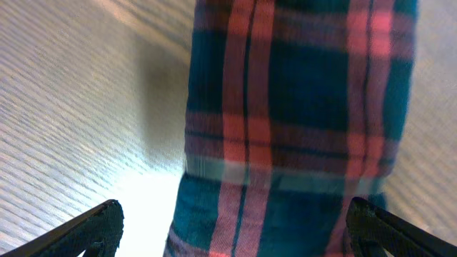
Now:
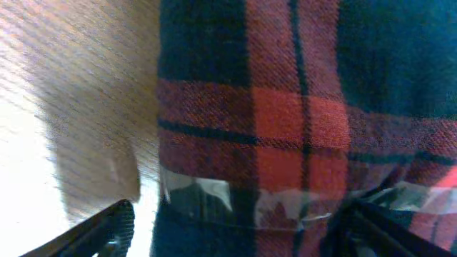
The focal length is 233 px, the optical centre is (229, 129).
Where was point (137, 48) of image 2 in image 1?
[176, 93]
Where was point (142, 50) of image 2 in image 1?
[179, 95]
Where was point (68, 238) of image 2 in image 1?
on the gripper
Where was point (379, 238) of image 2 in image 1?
on the gripper
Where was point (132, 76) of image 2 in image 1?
[173, 108]
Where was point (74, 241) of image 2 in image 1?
on the gripper
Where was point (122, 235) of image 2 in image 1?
on the gripper
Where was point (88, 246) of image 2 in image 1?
on the gripper
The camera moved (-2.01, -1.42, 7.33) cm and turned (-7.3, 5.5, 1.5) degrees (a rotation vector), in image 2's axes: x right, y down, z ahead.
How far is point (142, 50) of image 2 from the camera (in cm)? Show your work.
Same point in image 1: (179, 95)
Lens distortion: small
Corrected for the turn = (179, 95) rotated by (7.3, -5.5, -1.5) degrees = (152, 64)
Parallax in y = 64 - 50 = 14 px
Pixels from centre = 64 - 129 = -65 px
Depth = (focal length × move down - pixels from centre × move ahead) / parallax = (233 × (-1.42) - (-65) × 7.33) / 14 = (-330.86 - (-476.45)) / 14 = 145.59 / 14 = 10.4 cm
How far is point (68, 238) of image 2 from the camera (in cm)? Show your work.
Same point in image 1: it moves with the camera, so can't triangulate
Depth by eye ≈ 6.6 cm
